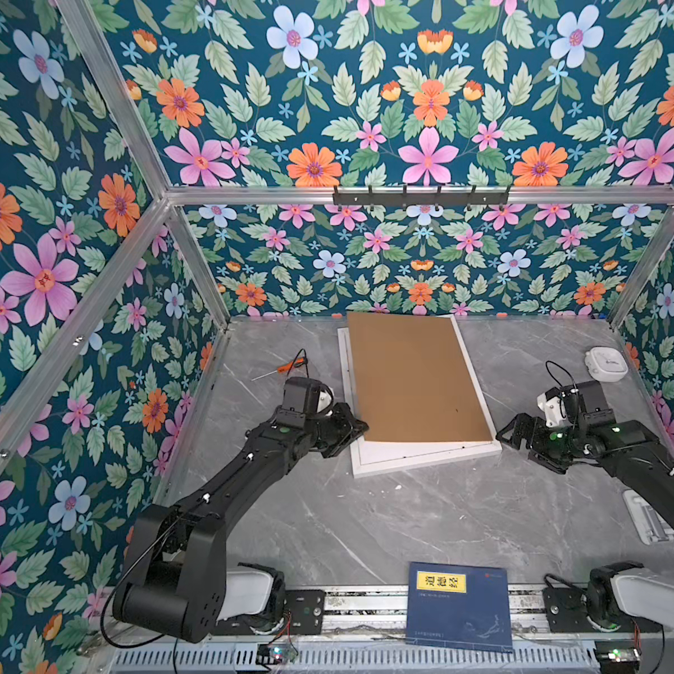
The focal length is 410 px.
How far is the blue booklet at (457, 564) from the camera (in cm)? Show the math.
Edges: (409, 562), (505, 567)
Physical size ≈ 18.4 cm
Size in the image = sqrt((505 - 409)^2 + (567 - 562)^2) = 96 px
Distance = focal length * physical size / size in the image = 410 * 18.4 / 96 = 78.6 cm
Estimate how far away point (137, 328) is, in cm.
88.5
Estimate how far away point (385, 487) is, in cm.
90.8
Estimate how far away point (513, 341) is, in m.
1.174
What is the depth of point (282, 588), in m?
0.677
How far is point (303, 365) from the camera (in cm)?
110.4
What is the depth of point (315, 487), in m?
0.909
